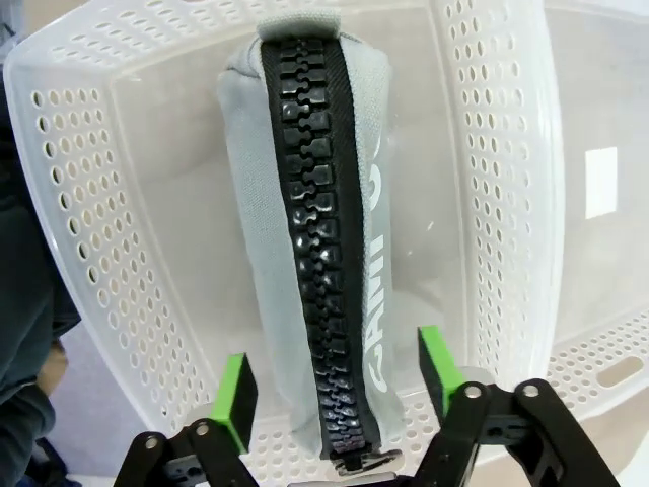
If you stretched a string from point 68,236 straight to point 494,265, how long would it be (cm)?
Estimated: 21.5 cm.

I'd like to know the distance between point 592,406 and point 209,176. (Unit: cm)
29.9 cm

Where along the depth axis is point 297,453, counting from the camera (cm)?
Somewhere near 23.1 cm.

what is distance of point 209,176 to the camera
(Unit: cm)
It's 19.1 cm away.

What's the distance from my viewpoint to point 494,265 (cm)?
Looks like 19.4 cm.

How far apart are point 542,327 and point 575,321 in real space, point to point (cm)?
Close to 13.6 cm.

Give me the depth of point 542,327. (Unit: cm)
It's about 16.1 cm away.

